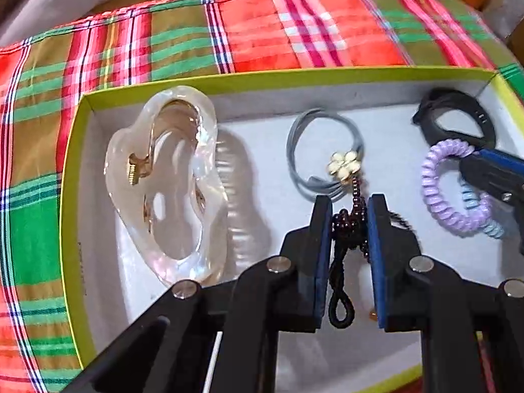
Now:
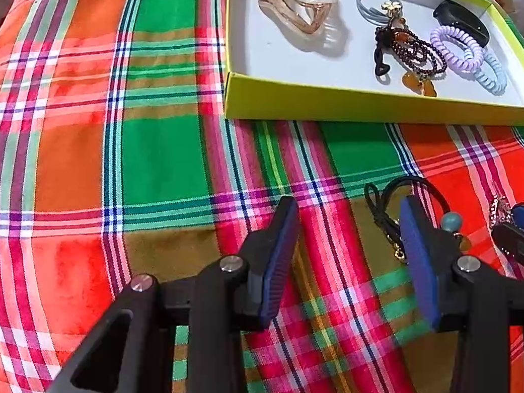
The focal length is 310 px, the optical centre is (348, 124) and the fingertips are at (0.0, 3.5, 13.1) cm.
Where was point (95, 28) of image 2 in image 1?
out of view
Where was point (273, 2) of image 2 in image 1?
[137, 227]
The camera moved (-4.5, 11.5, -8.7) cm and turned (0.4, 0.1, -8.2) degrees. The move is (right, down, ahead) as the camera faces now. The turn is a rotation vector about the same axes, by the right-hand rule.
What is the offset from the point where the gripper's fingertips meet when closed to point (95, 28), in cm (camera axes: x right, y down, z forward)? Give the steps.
Match in image 1: out of view, so can't triangulate
Depth by eye ≈ 14.1 cm
Right of the camera ≈ -16.0 cm
Down from the camera ≈ -6.1 cm
From the fingertips = (right, down, depth) - fingertips = (-16.0, -6.1, 14.1) - (0.0, 3.5, 13.1) = (-16.0, -9.6, 1.0) cm
If I closed now, would that point be between the fingertips? no
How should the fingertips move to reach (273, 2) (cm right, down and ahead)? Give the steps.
Match in image 1: (137, 227)
Lens distortion: too large to triangulate
Depth by eye ≈ 18.7 cm
Right of the camera ≈ -4.9 cm
Down from the camera ≈ -7.9 cm
From the fingertips = (right, down, depth) - fingertips = (-4.9, -7.9, 18.7) - (0.0, 3.5, 13.1) = (-4.9, -11.4, 5.6) cm
If I closed now, would that point be between the fingertips? no
